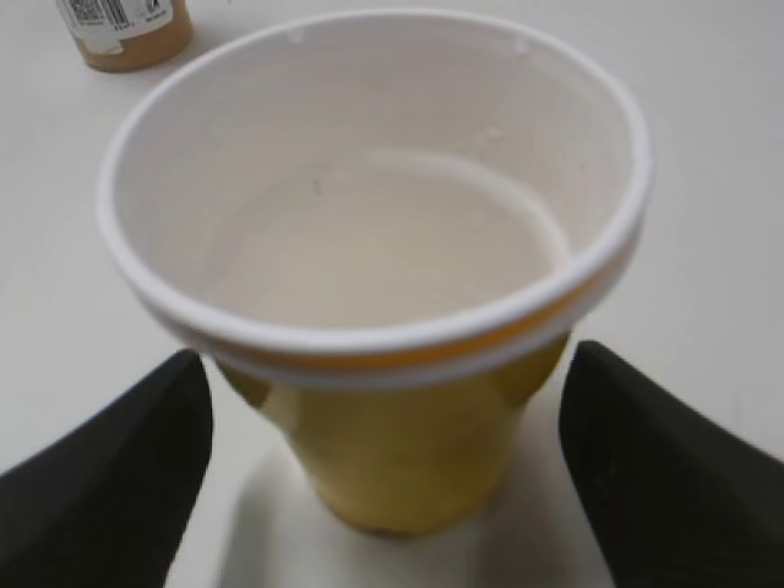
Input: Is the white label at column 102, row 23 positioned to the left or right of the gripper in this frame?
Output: Left.
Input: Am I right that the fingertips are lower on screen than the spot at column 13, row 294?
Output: Yes.
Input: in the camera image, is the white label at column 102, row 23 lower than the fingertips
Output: No.
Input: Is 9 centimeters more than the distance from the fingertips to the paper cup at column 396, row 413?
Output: Yes.
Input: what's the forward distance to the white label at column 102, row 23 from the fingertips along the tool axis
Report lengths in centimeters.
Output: 16.9 centimeters.
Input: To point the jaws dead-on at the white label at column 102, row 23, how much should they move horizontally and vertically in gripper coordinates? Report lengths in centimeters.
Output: Left by 11.3 centimeters / up by 6.3 centimeters.
